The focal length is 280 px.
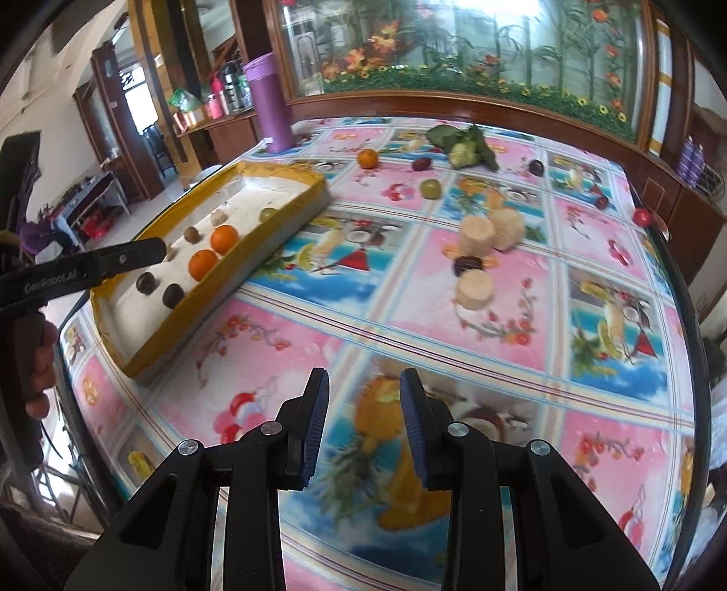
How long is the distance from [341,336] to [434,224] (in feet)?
0.507

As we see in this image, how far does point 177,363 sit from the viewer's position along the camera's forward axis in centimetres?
20.1

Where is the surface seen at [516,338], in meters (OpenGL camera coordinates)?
(0.114, -0.026, -0.182)

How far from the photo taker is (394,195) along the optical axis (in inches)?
12.55

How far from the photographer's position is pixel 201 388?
185mm

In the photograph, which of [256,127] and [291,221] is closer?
[291,221]

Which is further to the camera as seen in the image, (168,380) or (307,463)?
(168,380)

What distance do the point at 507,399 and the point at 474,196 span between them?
0.809 ft

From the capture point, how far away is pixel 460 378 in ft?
0.558

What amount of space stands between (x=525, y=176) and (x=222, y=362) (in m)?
0.450

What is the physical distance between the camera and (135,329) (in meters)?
0.234

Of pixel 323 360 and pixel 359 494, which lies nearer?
pixel 359 494

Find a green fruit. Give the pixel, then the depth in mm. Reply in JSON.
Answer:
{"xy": [430, 187], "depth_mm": 294}

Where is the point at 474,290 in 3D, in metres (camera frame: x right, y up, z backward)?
(0.084, 0.010, -0.196)

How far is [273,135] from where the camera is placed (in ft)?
1.559

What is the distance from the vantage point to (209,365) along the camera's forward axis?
0.647ft

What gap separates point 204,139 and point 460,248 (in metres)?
2.305

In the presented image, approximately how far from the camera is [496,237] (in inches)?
9.03
